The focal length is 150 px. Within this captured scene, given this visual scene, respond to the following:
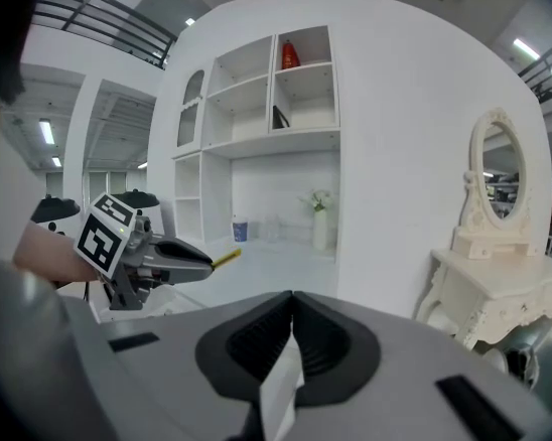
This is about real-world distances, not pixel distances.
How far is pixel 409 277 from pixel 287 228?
756 mm

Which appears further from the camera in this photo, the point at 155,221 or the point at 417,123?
the point at 155,221

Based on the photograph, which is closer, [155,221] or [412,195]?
[412,195]

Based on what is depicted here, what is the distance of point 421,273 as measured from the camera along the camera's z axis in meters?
0.585

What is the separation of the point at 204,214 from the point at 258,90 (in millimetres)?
729

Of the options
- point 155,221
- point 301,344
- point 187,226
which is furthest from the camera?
point 155,221

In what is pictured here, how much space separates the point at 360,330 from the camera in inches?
2.11

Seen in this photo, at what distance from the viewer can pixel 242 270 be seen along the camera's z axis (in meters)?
0.520

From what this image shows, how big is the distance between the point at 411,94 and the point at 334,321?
3.505ft

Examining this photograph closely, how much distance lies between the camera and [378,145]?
60.1 centimetres

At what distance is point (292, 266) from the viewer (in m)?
0.547

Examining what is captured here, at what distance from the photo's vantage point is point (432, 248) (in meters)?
0.547

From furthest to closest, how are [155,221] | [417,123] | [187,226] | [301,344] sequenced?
1. [155,221]
2. [187,226]
3. [417,123]
4. [301,344]

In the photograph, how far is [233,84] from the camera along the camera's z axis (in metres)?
0.836

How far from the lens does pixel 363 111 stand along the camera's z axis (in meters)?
0.597

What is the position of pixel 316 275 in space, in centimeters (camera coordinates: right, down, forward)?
(13.2, 18.3, 47.3)

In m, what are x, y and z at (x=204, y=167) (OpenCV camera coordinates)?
(-0.395, -0.286, 0.781)

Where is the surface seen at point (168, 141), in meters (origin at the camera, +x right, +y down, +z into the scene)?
(-1.091, -0.772, 1.273)

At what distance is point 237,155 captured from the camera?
87.7cm

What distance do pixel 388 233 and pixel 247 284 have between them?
69.9 cm

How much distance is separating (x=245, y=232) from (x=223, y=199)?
0.284 metres

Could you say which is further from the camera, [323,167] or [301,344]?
[323,167]

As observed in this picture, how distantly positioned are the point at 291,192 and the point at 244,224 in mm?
309
